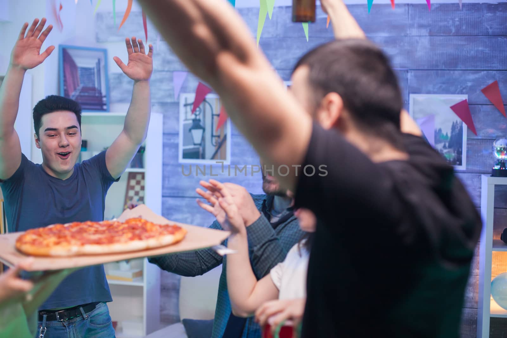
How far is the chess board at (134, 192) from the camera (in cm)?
346.7
